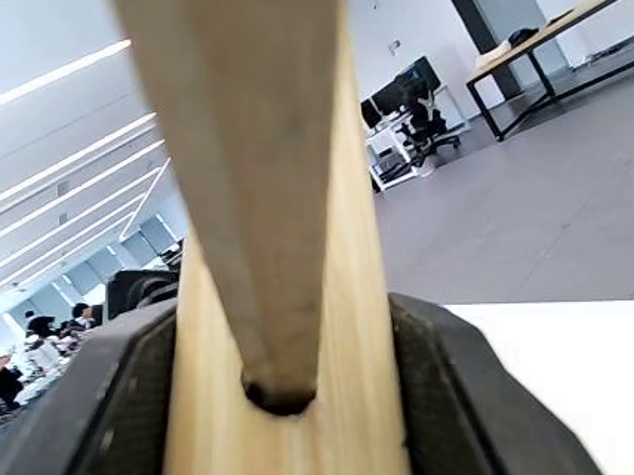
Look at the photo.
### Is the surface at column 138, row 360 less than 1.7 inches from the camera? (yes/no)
no

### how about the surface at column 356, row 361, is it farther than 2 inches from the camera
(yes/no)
yes

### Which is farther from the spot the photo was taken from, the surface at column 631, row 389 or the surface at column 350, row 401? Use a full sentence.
In this photo, of the surface at column 631, row 389 and the surface at column 350, row 401, the more distant one is the surface at column 631, row 389.

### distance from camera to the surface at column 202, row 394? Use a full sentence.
The range from the camera to the surface at column 202, row 394 is 2.9 inches.

